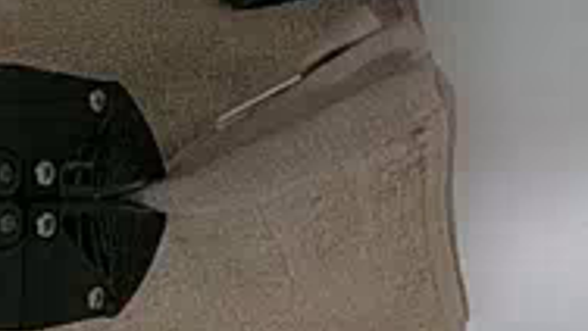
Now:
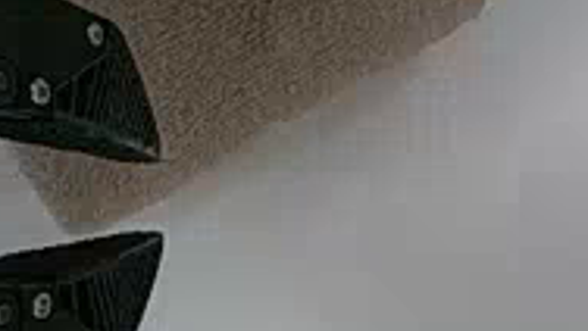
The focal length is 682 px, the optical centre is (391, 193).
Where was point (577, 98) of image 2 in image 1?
[551, 289]
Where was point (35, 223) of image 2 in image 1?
hidden
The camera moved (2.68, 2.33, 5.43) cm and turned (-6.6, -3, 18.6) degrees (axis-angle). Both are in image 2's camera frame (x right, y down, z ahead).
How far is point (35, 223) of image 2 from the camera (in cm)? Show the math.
Same point in image 1: hidden, so can't triangulate
Depth ~ 25.9 cm
